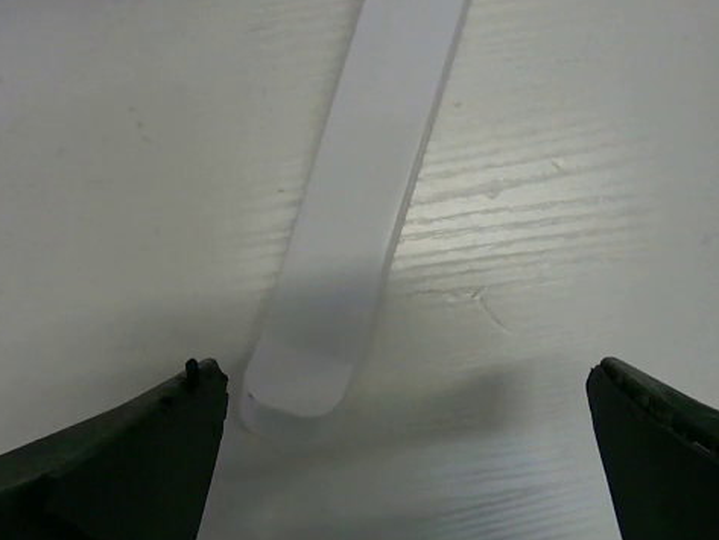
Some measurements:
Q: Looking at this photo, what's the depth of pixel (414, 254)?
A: 19 centimetres
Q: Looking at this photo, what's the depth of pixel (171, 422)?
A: 12 centimetres
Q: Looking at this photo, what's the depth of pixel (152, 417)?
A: 11 centimetres
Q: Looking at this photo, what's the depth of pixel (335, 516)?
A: 19 centimetres
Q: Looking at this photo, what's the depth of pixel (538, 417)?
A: 19 centimetres
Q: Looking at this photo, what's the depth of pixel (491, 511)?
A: 19 centimetres
